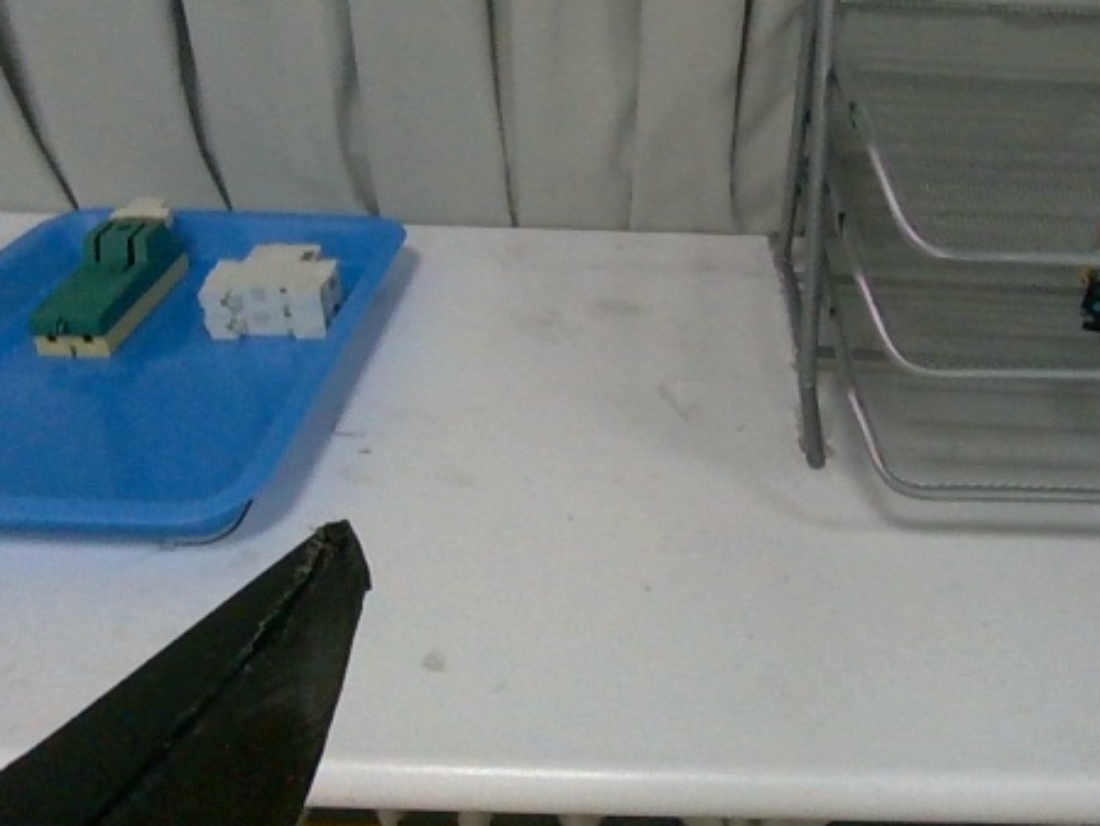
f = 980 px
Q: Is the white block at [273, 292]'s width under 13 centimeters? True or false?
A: true
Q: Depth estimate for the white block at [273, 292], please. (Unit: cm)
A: 60.9 centimeters
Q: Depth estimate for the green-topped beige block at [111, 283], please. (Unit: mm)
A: 620 millimeters
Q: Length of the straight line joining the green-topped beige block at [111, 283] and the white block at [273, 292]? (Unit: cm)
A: 10.9 centimeters
